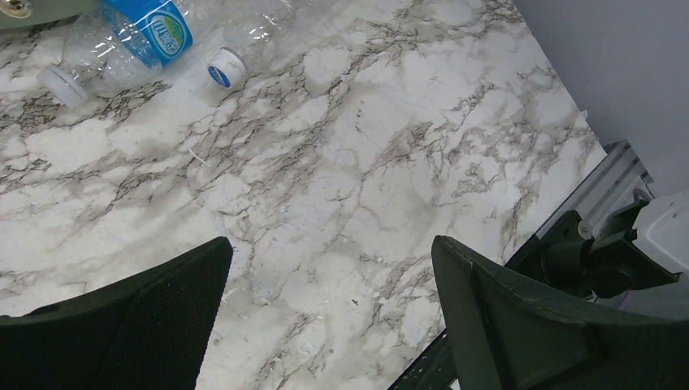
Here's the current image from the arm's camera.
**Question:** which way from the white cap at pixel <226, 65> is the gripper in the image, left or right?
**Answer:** right

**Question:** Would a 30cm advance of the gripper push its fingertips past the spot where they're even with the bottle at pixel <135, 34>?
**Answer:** Yes

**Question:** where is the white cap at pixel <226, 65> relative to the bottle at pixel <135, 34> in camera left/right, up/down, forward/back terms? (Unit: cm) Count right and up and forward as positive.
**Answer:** 6.2, -1.1, 3.7

